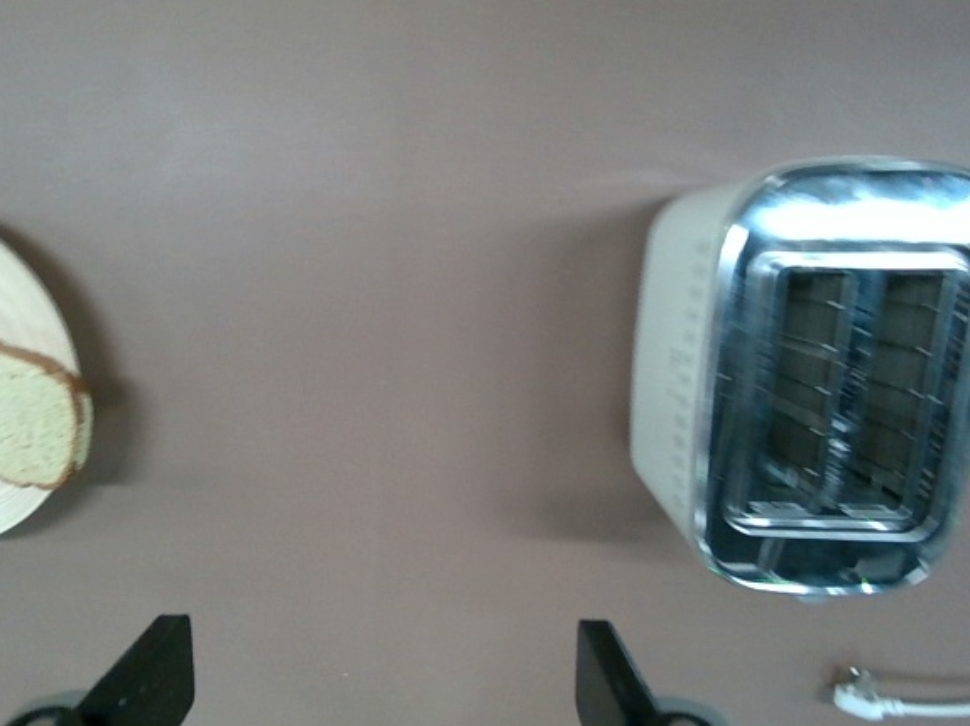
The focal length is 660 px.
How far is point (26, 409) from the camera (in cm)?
53.5
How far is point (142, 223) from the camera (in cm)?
54.7
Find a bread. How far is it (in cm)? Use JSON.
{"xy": [14, 406], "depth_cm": 53.9}
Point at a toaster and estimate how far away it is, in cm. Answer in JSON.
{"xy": [803, 377], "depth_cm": 40.1}
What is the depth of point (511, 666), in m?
0.615
